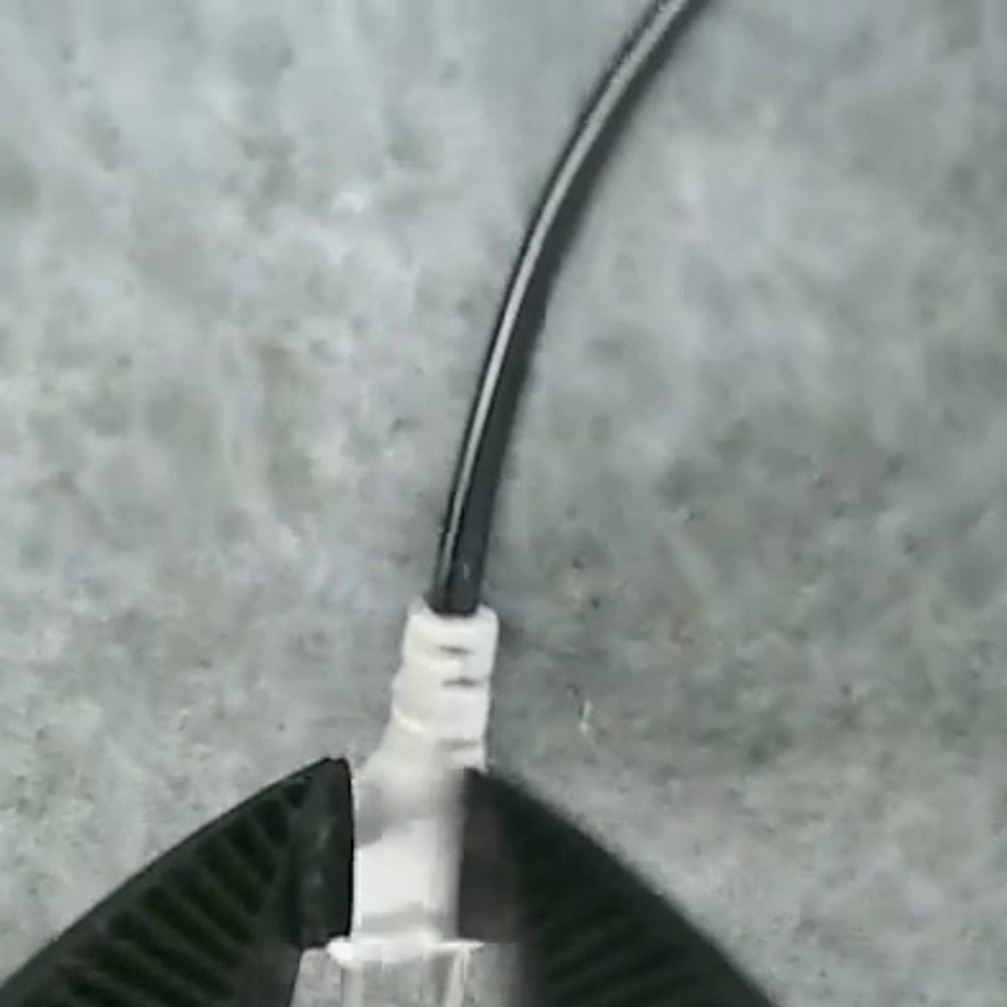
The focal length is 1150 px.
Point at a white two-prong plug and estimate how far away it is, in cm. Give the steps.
Location: (408, 787)
Endpoints: (402, 965), (424, 604)
Apparent span = √((424 − 402)² + (965 − 604)²) = 362 px
True span ≈ 4.0 cm
Depth = focal length × true span ÷ apparent span = 1150 × 4.0 ÷ 362 = 12.7 cm
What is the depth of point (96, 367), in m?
0.11
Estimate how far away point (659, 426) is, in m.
0.11
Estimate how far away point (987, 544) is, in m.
0.12
